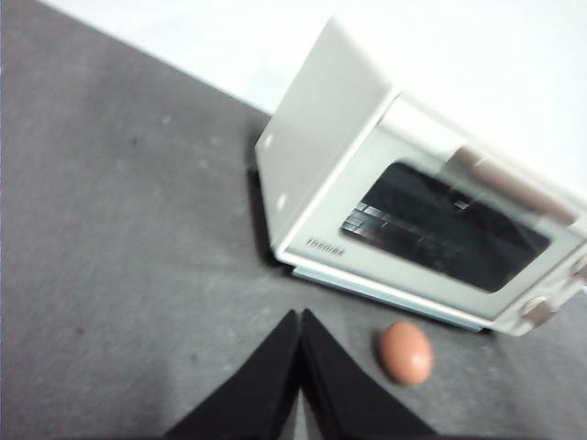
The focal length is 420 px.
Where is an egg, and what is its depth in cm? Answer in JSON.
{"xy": [406, 350], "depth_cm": 37.4}
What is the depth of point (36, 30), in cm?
52.0
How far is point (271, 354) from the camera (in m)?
0.093
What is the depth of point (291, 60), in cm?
68.3
